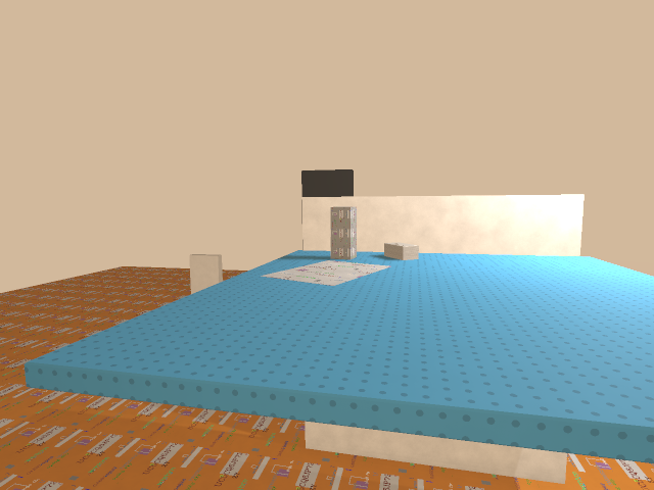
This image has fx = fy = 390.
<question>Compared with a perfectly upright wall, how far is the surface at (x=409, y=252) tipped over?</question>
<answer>0 deg.</answer>
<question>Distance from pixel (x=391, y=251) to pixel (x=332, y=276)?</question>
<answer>36 cm.</answer>
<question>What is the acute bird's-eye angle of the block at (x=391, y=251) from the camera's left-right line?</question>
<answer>66 deg.</answer>
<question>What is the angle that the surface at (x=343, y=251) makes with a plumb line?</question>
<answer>0 deg.</answer>
